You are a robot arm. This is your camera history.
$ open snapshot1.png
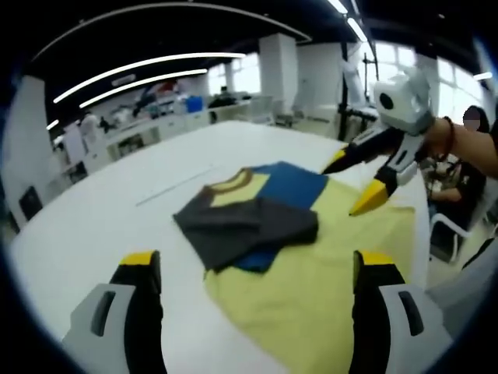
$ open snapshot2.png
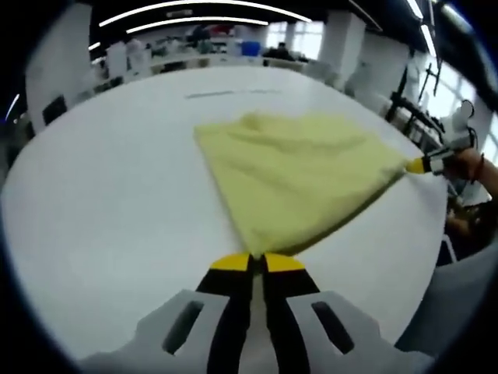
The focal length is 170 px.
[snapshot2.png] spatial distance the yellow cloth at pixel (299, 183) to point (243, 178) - 5.9 cm
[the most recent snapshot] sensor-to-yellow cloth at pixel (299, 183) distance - 17.0 cm
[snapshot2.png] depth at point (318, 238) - 13.4 cm
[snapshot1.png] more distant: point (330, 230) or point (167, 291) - Point (330, 230)
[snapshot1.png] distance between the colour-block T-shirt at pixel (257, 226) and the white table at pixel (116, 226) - 32.5 cm
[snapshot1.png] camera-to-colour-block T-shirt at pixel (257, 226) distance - 26.6 cm
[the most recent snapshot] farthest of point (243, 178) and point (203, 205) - Point (243, 178)
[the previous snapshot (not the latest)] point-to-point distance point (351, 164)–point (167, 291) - 31.7 cm
